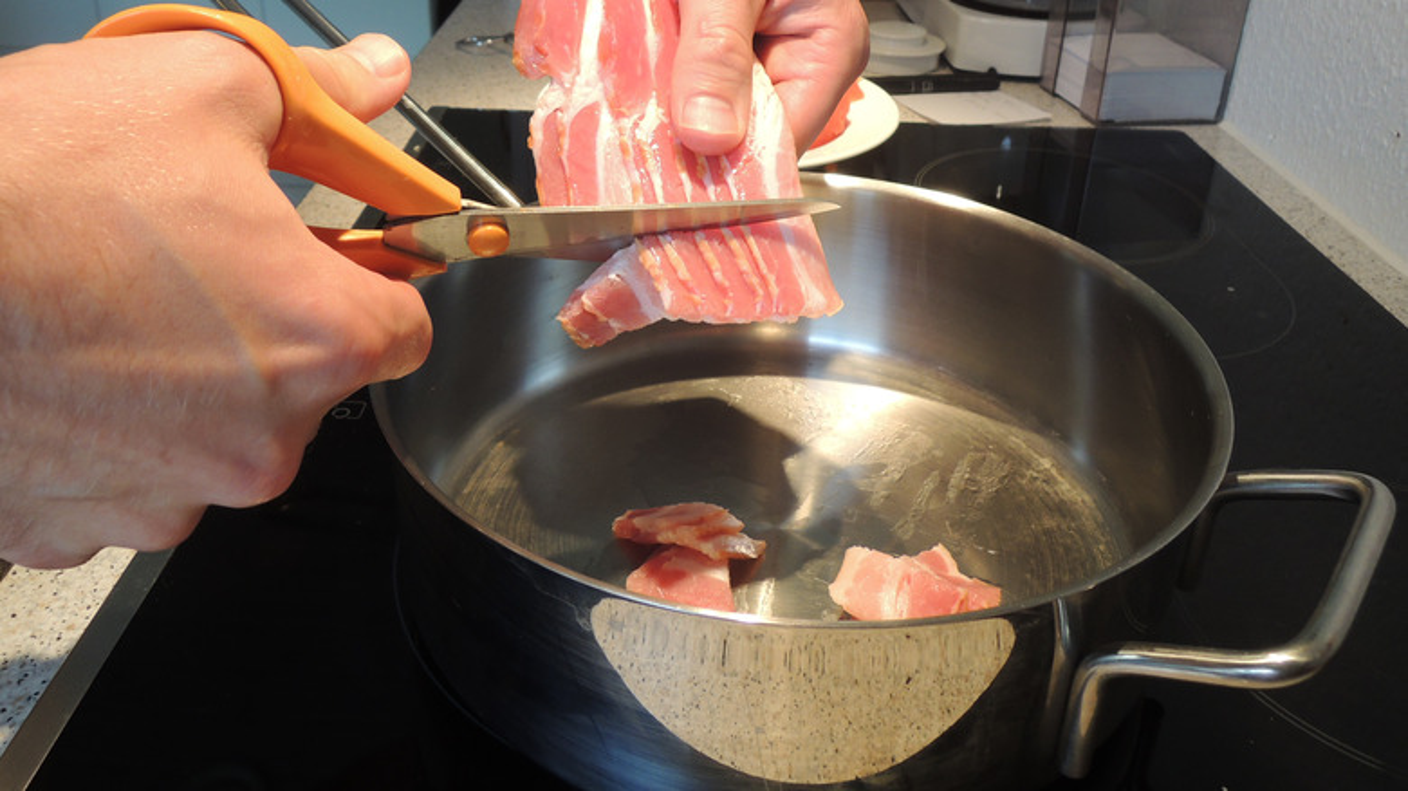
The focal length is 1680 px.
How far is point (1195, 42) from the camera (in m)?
0.75
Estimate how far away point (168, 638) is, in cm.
42.4
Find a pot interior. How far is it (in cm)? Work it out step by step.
Pixel: (836, 409)
Opposite edges: (381, 416), (1226, 401)
Span in the image = sqrt((1226 - 381)**2 + (416 - 401)**2) = 845 px
Actual span ~ 26.7 cm
Distance from the camera = focal length * actual span / span in the image = 1680 * 26.7 / 845 = 53.1 cm
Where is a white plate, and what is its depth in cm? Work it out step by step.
Pixel: (860, 129)
Opposite edges: (798, 167), (892, 98)
Span in the image = sqrt((892 - 798)**2 + (167 - 98)**2) = 117 px
Actual span ~ 4.6 cm
Distance from the camera = focal length * actual span / span in the image = 1680 * 4.6 / 117 = 66.1 cm
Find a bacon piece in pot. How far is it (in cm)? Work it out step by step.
Pixel: (907, 586)
Opposite edges: (833, 582), (1000, 591)
Span in the image = sqrt((1000 - 833)**2 + (591 - 582)**2) = 167 px
Actual span ~ 4.4 cm
Distance from the camera = focal length * actual span / span in the image = 1680 * 4.4 / 167 = 44.3 cm
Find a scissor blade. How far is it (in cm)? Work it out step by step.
Pixel: (580, 228)
Opposite edges: (385, 239), (836, 206)
Span in the image = sqrt((836 - 385)**2 + (239 - 206)**2) = 452 px
Actual span ~ 11.7 cm
Distance from the camera = focal length * actual span / span in the image = 1680 * 11.7 / 452 = 43.5 cm
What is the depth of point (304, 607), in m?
0.44
